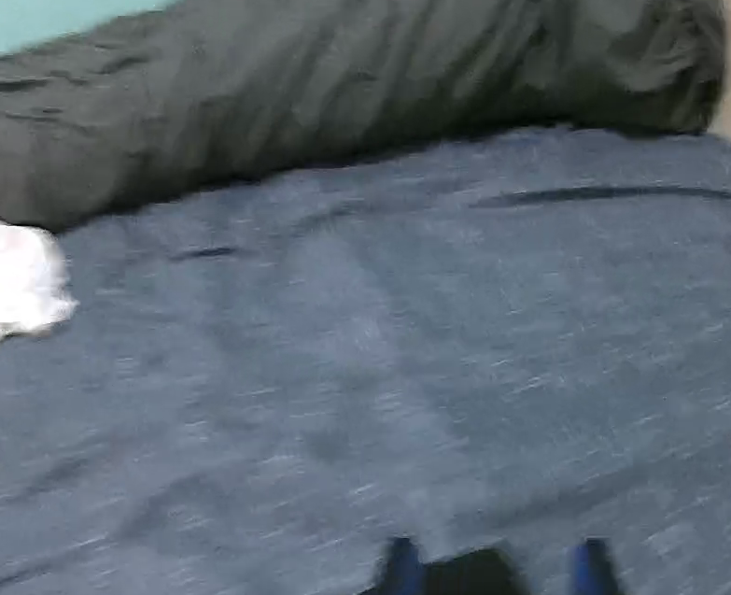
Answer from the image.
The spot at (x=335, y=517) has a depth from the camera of 24 cm.
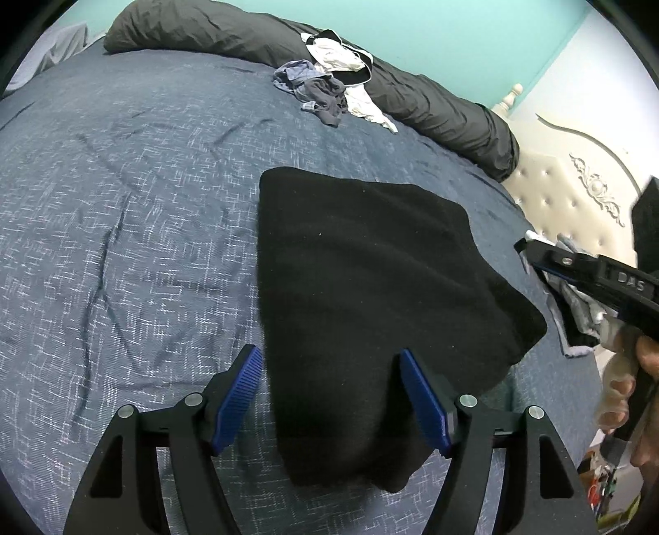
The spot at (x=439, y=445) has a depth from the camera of 6 cm.
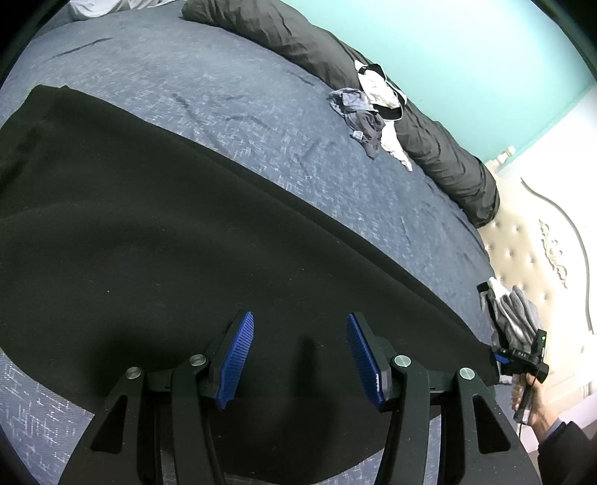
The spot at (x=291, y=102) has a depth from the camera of 39 cm.
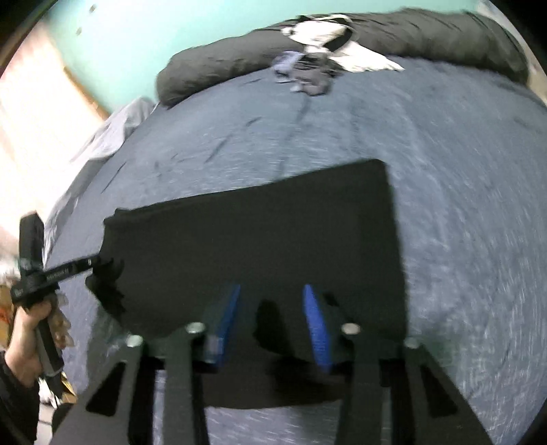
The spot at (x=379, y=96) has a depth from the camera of 30 cm.
